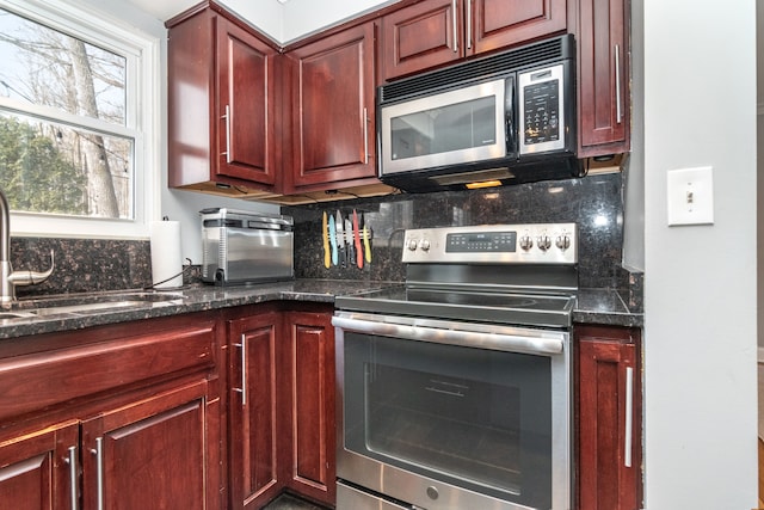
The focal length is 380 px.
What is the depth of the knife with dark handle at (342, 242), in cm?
214.8
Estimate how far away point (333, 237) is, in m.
2.160
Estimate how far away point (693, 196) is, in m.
0.905
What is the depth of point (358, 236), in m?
2.088
